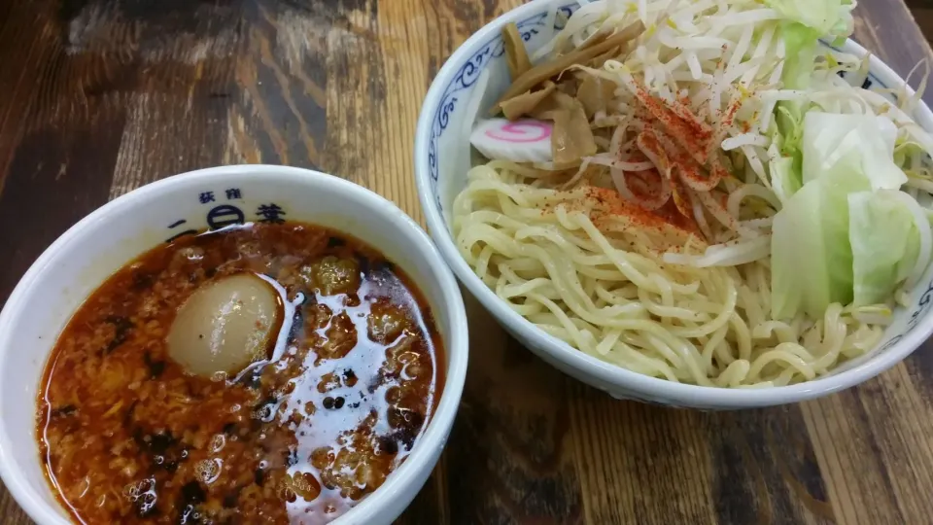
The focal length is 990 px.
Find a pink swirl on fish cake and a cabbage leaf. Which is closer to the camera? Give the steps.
Pink swirl on fish cake: at (521, 131), depth ≈ 40.8 cm
Cabbage leaf: at (827, 216), depth ≈ 35.8 cm
Depths: 35.8 < 40.8
Answer: cabbage leaf
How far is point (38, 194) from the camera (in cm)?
44.9
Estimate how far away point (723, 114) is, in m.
0.383
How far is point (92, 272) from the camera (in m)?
0.348
